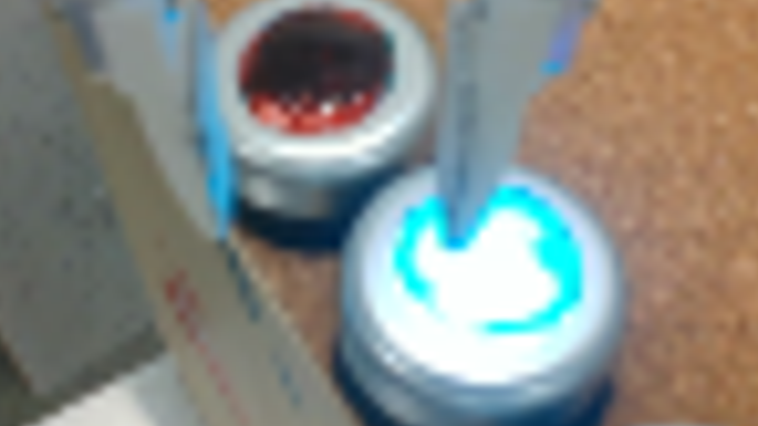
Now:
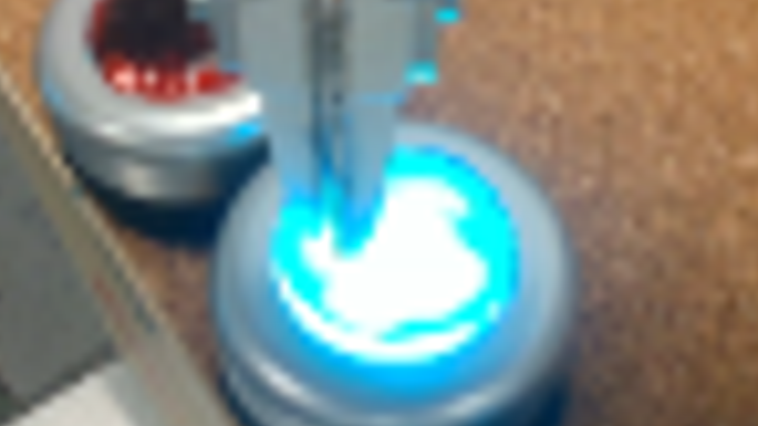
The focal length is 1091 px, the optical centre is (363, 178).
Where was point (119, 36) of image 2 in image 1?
[265, 76]
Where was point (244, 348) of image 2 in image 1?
[361, 329]
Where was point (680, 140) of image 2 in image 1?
[708, 189]
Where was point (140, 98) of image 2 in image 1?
[277, 129]
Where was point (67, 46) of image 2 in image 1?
[218, 85]
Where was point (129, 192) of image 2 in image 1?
[259, 205]
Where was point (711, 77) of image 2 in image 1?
[736, 139]
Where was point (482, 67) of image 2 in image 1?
[545, 118]
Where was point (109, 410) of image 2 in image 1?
[151, 404]
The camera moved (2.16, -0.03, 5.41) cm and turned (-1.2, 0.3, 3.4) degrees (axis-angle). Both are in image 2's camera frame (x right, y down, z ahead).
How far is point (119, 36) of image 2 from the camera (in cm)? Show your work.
Same point in image 1: (265, 76)
Lens distortion: small
Corrected for the turn = (265, 76) rotated by (1.2, -0.3, -3.4) degrees = (252, 59)
Parallax in x = 252 - 119 = 133 px
Pixels from centre = 252 - 363 = -111 px
Depth = (focal length * move right - pixels from centre * move ahead) / parallax = (1091 * 2.16 - (-111) * 5.41) / 133 = (2356.56 - (-600.51)) / 133 = 2957.07 / 133 = 22.2 cm
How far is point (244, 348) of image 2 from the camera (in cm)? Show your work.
Same point in image 1: (361, 329)
Lens distortion: small
Corrected for the turn = (361, 329) rotated by (1.2, -0.3, -3.4) degrees = (364, 306)
Parallax in x = 364 - 244 = 120 px
Pixels from centre = 364 - 363 = 1 px
Depth = (focal length * move right - pixels from centre * move ahead) / parallax = (1091 * 2.16 - 1 * 5.41) / 120 = (2356.56 - 5.41) / 120 = 2351.15 / 120 = 19.6 cm
